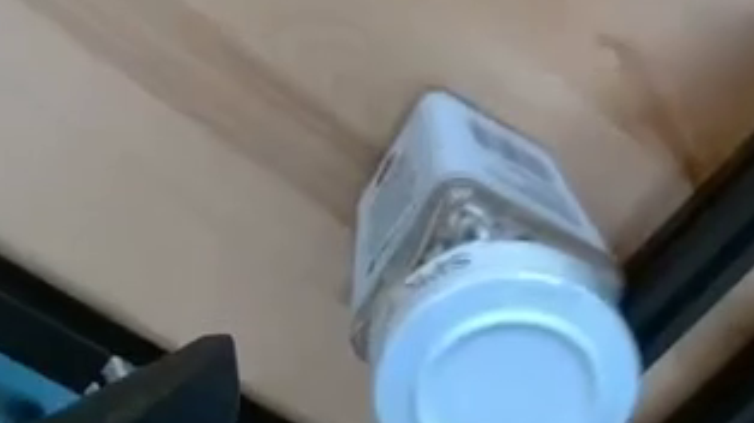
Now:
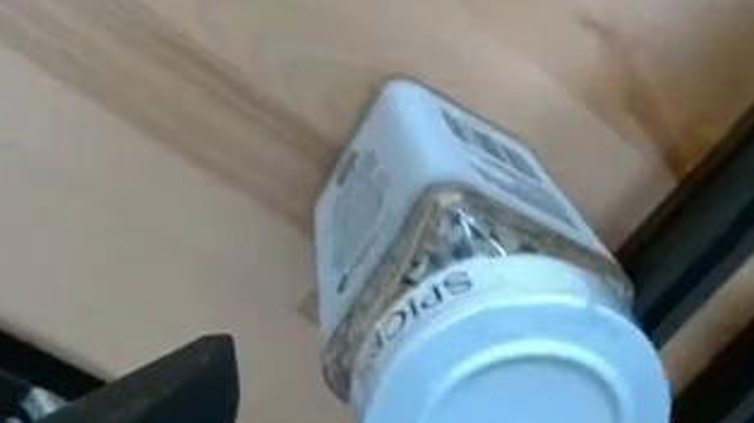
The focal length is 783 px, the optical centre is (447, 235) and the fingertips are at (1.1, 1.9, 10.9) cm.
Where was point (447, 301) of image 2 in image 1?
[448, 275]
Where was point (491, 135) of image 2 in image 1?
[515, 143]
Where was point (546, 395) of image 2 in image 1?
[529, 358]
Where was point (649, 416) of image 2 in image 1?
[617, 380]
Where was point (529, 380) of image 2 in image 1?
[515, 344]
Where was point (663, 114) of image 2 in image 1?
[680, 128]
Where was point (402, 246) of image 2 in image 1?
[418, 232]
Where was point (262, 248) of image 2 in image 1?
[309, 239]
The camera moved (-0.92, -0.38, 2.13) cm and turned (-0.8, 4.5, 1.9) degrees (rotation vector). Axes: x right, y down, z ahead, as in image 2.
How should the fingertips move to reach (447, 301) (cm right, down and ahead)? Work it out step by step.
Match in image 1: (448, 275)
Lens distortion: small
With the camera's turn undone = (448, 275) rotated by (0.8, -4.5, -1.9) degrees = (388, 265)
Parallax in x = 388 - 447 = -59 px
Pixels from centre = 388 - 447 = -59 px
Depth = (focal length * move right - pixels from centre * move ahead) / parallax = (783 * (-0.92) - (-59) * 2.13) / (-59) = (-720.36 - (-125.67)) / (-59) = -594.69 / (-59) = 10.1 cm
Right of the camera = (x - centre x) * depth / focal length = (447 - 447) * 10.1 / 783 = 0.0 cm
Down from the camera = (y - centre y) * depth / focal length = (301 - 235) * 10.1 / 783 = 0.9 cm
Offset = (right, down, depth) - fingertips = (0.0, 0.9, 10.1) - (1.1, 1.9, 10.9) = (-1.1, -1.0, -0.8) cm
Between the fingers? maybe
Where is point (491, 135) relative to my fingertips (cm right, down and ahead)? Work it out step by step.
Match in image 1: (515, 143)
Lens distortion: small
With the camera's turn undone = (515, 143) rotated by (0.8, -4.5, -1.9) degrees = (450, 131)
Parallax in x = 450 - 491 = -41 px
Pixels from centre = 450 - 447 = 3 px
Depth = (focal length * move right - pixels from centre * move ahead) / parallax = (783 * (-0.92) - 3 * 2.13) / (-41) = (-720.36 - 6.39) / (-41) = -726.75 / (-41) = 17.7 cm
Right of the camera = (x - centre x) * depth / focal length = (491 - 447) * 17.7 / 783 = 1.0 cm
Down from the camera = (y - centre y) * depth / focal length = (135 - 235) * 17.7 / 783 = -2.3 cm
Offset = (right, down, depth) - fingertips = (1.0, -2.3, 17.7) - (1.1, 1.9, 10.9) = (-0.1, -4.2, 6.8) cm
Between the fingers? no
